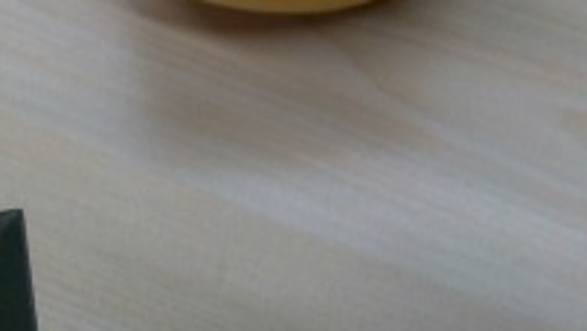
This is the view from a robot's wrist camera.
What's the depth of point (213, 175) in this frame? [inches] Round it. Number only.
7
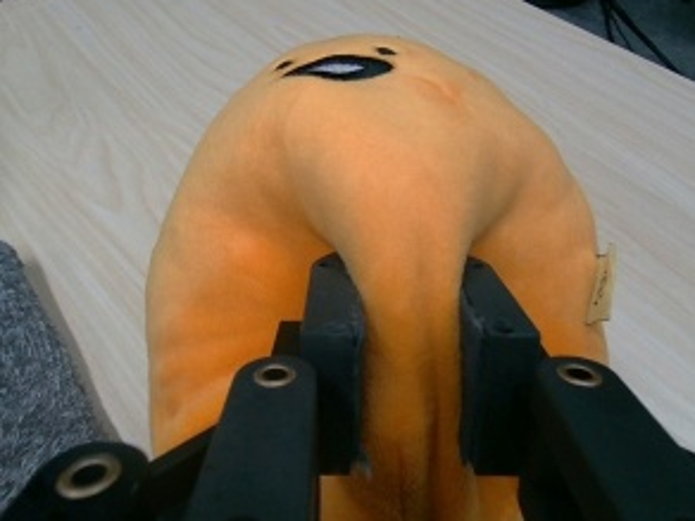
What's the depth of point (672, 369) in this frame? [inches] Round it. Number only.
9
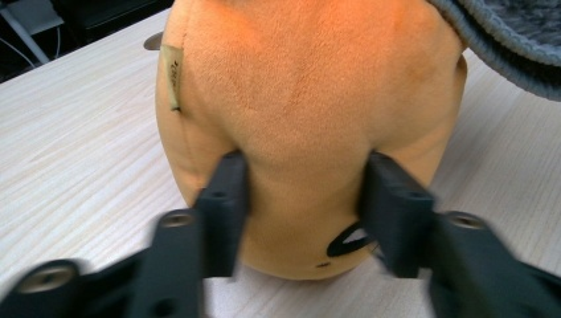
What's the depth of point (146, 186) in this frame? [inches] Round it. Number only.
7
